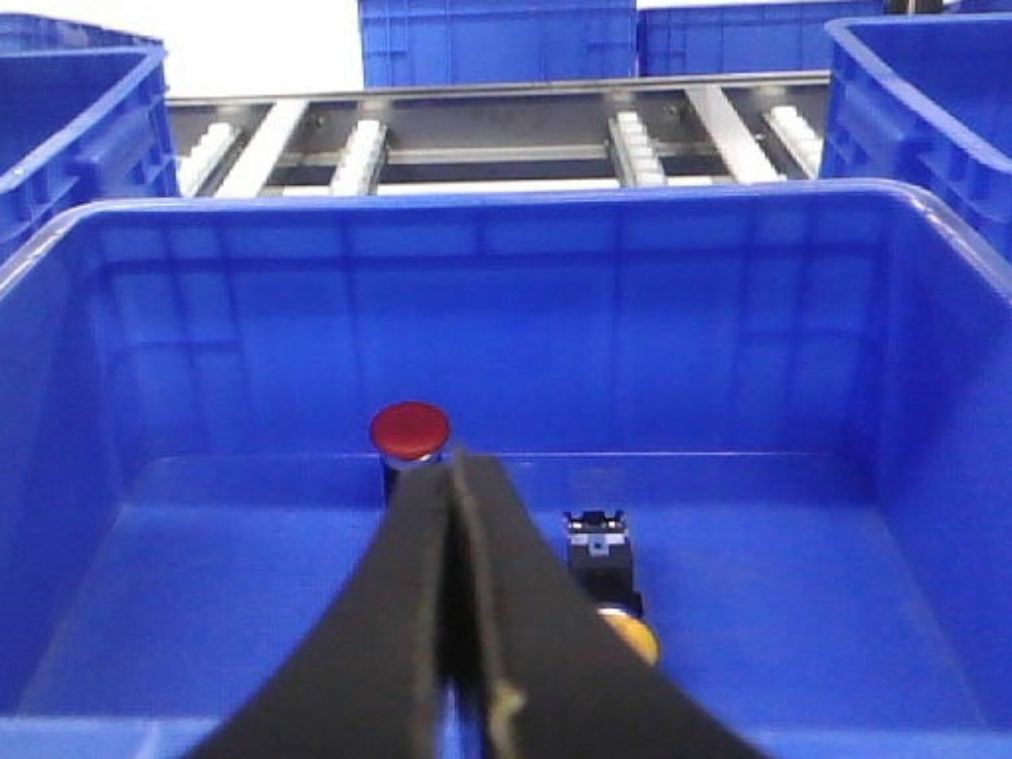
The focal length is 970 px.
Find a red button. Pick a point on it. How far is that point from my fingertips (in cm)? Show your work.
Where the fingertips would meet: at (452, 532), depth: about 11.7 cm
Red button: at (410, 429), depth: about 45.3 cm
Forward = object depth - fingertip depth = 45.3 - 11.7 = 33.6 cm
Right of the fingertips: about -1.8 cm
Down from the fingertips: about 4.3 cm
Distance = sqrt(forward^2 + right^2 + down^2) = sqrt(33.6^2 + (-1.8)^2 + 4.3^2) = 33.9 cm
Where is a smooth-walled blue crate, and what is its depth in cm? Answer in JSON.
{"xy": [815, 388], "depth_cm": 50.8}
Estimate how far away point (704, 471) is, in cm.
51.9
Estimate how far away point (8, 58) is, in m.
0.79
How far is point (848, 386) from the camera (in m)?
0.51
